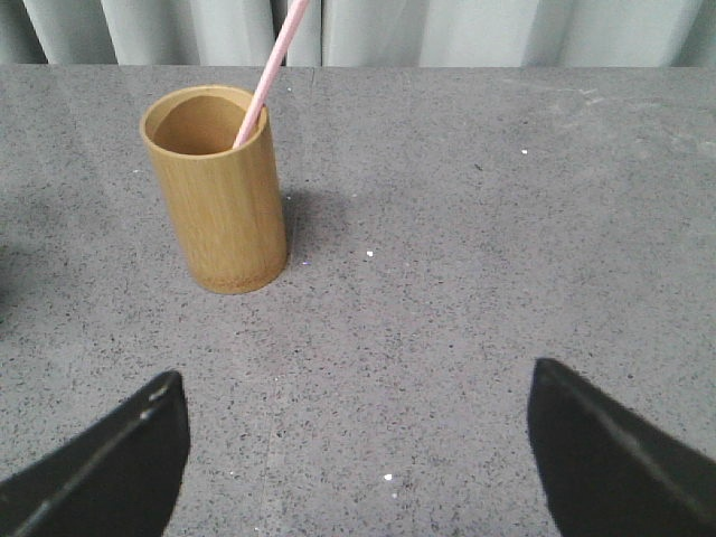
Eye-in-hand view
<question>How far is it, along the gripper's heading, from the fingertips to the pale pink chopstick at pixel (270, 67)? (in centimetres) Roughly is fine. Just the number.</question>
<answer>26</answer>
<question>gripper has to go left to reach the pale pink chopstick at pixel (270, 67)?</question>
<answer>Yes.</answer>
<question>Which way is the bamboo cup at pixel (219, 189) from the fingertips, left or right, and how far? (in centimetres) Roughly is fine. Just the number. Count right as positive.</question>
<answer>-9</answer>
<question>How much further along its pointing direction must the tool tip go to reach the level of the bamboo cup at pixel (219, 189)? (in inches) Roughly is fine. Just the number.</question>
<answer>9</answer>
